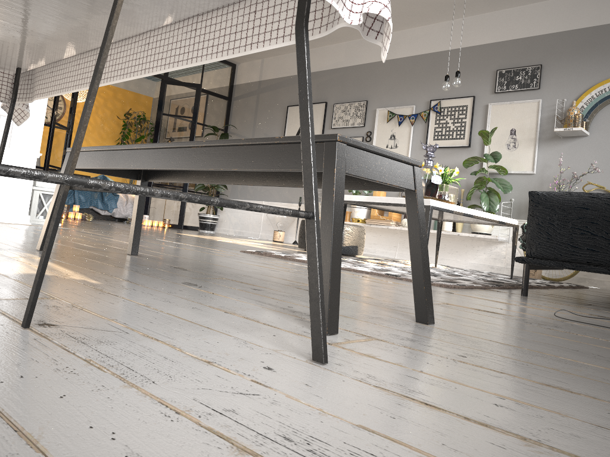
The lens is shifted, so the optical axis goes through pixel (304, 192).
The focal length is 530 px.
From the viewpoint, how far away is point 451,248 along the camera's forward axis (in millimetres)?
6102

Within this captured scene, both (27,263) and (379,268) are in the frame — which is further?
(379,268)

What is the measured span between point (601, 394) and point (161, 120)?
801 cm

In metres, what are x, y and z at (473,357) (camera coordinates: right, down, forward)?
(0.35, 0.34, 1.08)

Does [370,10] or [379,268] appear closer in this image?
[370,10]

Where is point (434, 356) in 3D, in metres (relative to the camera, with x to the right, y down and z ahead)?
(0.26, 0.33, 1.06)

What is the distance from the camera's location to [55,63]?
6.61ft

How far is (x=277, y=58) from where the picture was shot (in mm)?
8633

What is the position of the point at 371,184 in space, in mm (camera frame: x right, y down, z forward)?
(205, -26, 1624)

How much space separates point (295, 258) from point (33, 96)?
6.62 feet

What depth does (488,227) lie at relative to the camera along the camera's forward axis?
18.4ft

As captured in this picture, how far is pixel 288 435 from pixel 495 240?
5.61m

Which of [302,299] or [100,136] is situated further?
[100,136]

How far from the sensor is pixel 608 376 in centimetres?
106

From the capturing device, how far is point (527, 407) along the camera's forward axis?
0.78 m

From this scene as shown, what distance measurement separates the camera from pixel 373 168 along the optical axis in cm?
135

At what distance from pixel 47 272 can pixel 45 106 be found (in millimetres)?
3221

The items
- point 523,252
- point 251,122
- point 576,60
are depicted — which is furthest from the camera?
point 251,122

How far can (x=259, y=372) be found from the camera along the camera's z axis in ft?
2.59

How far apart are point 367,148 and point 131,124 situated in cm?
980

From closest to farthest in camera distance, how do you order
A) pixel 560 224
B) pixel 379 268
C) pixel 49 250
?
1. pixel 49 250
2. pixel 560 224
3. pixel 379 268

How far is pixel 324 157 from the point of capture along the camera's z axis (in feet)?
4.14

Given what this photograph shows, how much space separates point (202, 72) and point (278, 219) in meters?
3.05
